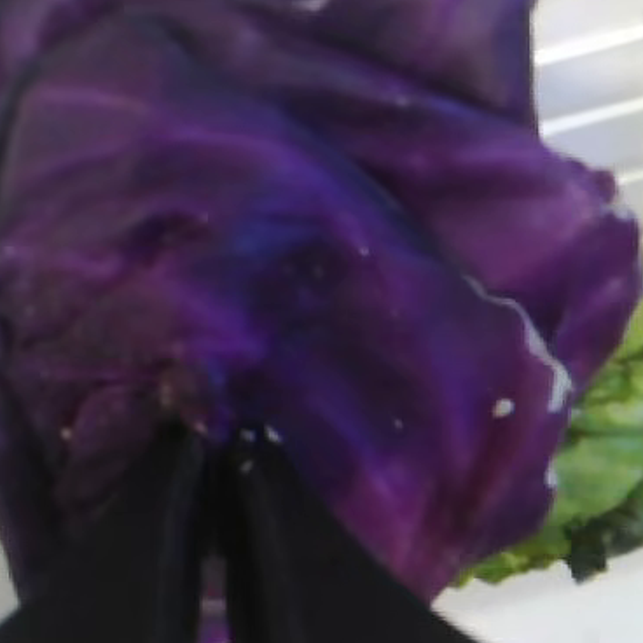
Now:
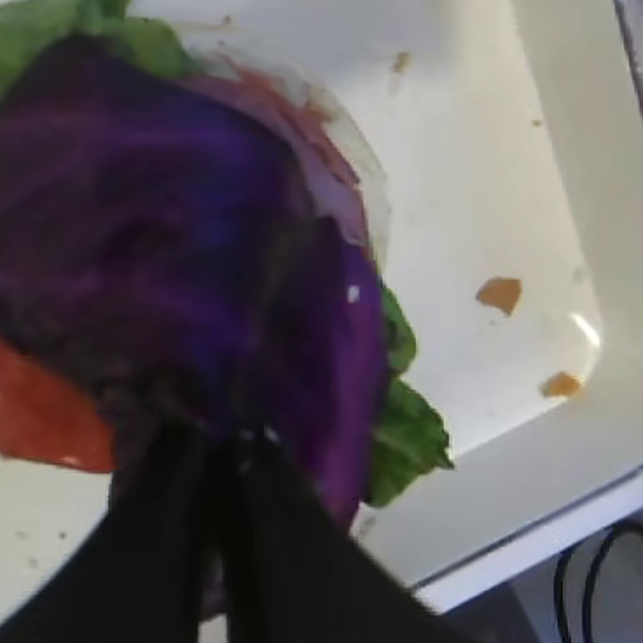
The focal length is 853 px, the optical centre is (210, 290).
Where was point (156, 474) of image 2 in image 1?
on the gripper
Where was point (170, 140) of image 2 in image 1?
moved
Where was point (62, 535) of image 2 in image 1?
out of view
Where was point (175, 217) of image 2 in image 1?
moved
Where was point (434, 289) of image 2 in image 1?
out of view
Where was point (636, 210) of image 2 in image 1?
out of view
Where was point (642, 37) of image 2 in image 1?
out of view
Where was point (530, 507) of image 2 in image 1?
out of view
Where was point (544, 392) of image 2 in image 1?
out of view
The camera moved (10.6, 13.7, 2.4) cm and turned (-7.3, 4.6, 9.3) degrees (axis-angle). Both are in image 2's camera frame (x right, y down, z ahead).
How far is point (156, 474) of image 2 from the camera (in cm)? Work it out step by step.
Same point in image 1: it moves with the camera, so can't triangulate
Estimated depth ~ 10.0 cm
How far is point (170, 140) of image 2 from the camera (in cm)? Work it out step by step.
Same point in image 1: it moved, so can't triangulate
Estimated depth ~ 11.3 cm
